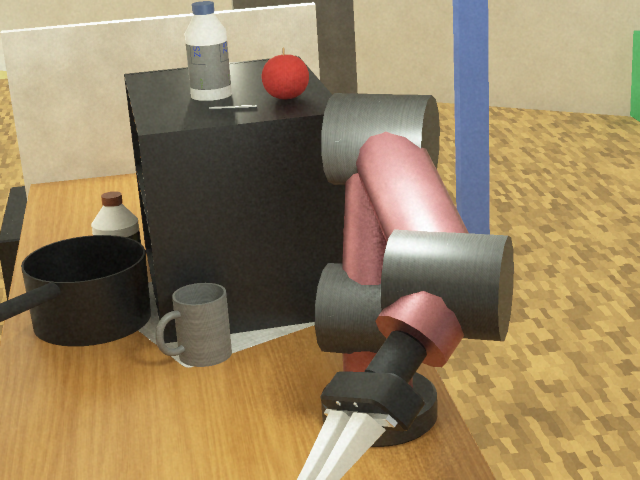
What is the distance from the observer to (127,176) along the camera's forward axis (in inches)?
89.83

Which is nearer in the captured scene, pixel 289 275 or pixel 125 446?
pixel 125 446

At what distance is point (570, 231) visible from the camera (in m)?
3.68

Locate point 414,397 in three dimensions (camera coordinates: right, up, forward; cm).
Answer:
(8.4, -13.9, 106.1)

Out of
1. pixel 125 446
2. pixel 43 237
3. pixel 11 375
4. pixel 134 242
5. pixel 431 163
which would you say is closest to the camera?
pixel 431 163

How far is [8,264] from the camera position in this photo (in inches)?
109.03

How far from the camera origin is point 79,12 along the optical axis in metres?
5.80

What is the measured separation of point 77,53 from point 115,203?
553mm

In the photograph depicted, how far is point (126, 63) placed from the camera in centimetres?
221.9

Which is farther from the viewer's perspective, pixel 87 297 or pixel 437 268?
pixel 87 297

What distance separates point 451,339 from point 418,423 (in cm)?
25.5

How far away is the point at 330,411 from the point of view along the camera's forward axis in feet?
3.69

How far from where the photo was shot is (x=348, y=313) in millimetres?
1302

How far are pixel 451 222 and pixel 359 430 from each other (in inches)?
9.30

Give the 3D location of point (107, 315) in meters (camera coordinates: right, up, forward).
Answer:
(-0.285, -0.101, 1.610)

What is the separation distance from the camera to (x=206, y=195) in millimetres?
1548

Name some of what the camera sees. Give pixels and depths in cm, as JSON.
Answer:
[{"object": "pot", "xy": [84, 301], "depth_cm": 159.2}]

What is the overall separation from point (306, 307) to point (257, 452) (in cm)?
33.0
